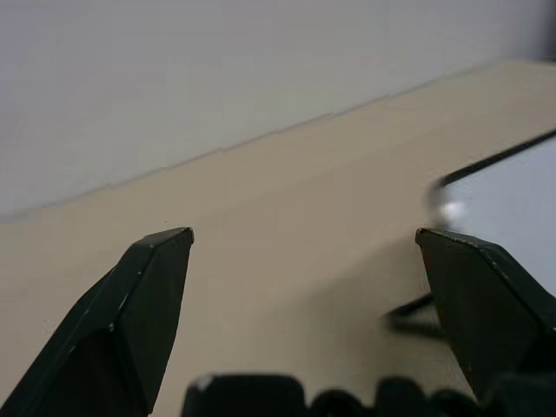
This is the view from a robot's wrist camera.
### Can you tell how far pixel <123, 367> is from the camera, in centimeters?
Around 6.2 cm.

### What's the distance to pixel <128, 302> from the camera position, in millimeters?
Around 63 mm.

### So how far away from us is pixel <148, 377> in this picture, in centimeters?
Around 6.9 cm.

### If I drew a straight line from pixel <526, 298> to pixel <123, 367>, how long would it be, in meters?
Around 0.077 m.

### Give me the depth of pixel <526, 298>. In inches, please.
Around 2.5 in.

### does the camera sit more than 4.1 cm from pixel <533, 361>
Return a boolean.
True

